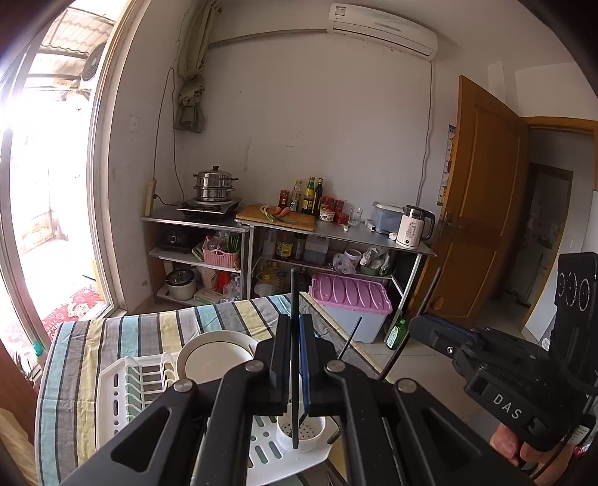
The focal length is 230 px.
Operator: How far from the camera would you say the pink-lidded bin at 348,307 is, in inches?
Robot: Roughly 52.9 inches.
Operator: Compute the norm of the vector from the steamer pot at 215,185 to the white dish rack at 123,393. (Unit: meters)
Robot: Roughly 1.254 meters.
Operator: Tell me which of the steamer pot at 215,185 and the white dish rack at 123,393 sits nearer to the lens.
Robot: The white dish rack.
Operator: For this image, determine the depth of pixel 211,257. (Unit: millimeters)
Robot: Roughly 1319 millimeters.
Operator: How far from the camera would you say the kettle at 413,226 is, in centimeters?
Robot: Roughly 117.6 centimeters.
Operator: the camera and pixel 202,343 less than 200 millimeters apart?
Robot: No.
